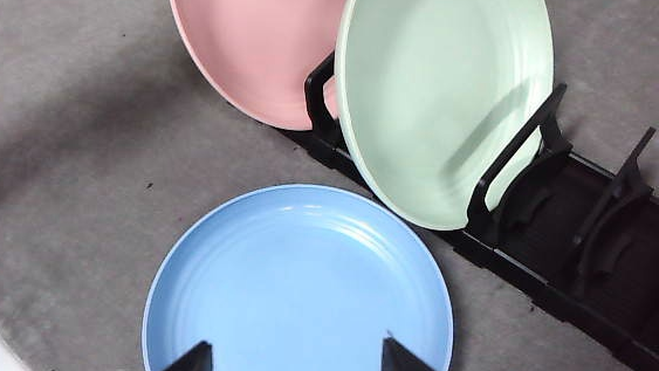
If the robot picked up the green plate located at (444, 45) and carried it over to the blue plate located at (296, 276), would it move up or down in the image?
Down
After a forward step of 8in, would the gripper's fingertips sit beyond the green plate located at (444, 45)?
No
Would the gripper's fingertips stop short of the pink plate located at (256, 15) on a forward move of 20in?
No
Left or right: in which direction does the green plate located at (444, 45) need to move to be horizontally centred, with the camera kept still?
Left
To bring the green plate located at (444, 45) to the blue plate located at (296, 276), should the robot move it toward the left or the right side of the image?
Left
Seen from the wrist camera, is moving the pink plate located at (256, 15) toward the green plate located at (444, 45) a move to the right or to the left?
Right
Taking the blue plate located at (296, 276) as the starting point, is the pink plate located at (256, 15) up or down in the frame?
Up
